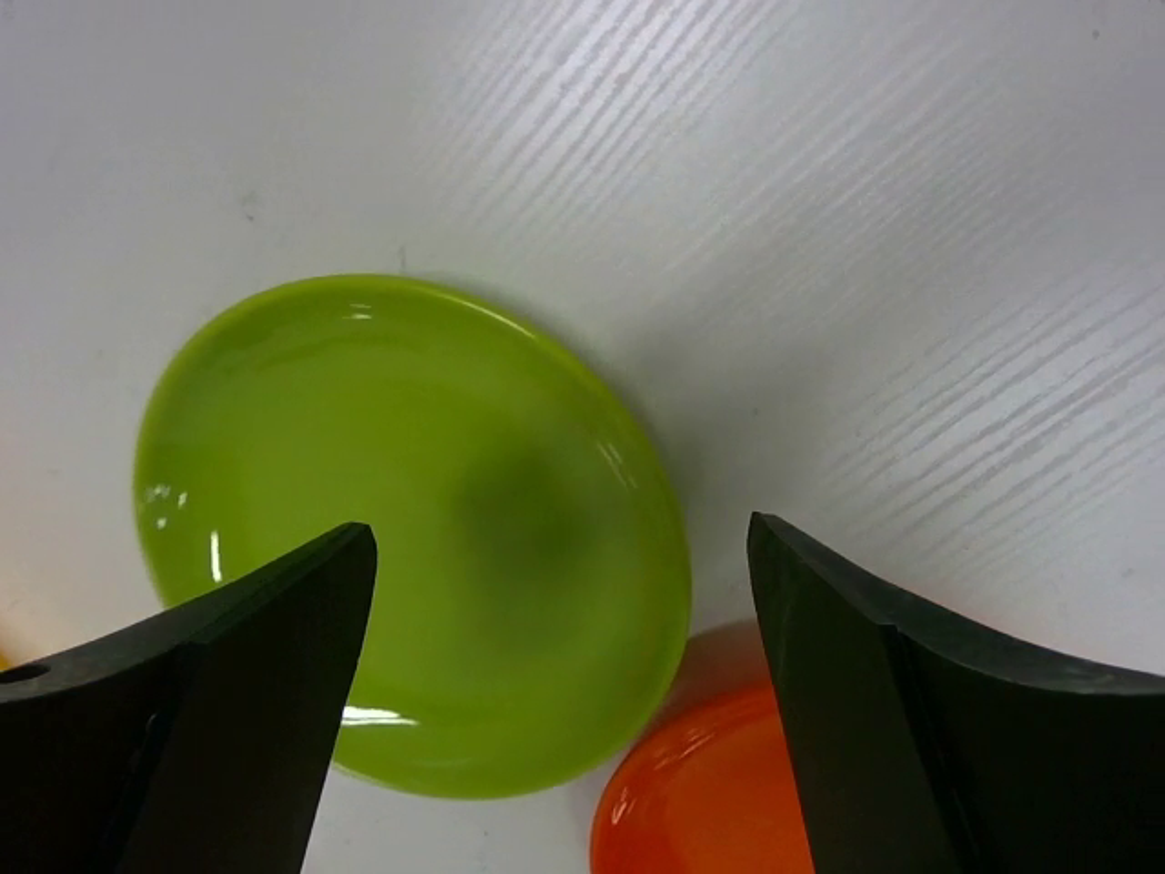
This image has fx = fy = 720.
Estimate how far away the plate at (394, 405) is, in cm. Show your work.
Real size ≈ 15.7 cm
Edges: (206, 328), (639, 729)
Size in pixels = √((639 − 206)² + (729 − 328)²) = 590 px
Depth = focal length × real size ÷ size in pixels = 720 × 15.7 ÷ 590 = 19.2 cm
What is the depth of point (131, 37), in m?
0.170
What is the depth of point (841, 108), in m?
0.146
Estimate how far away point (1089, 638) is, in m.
0.174
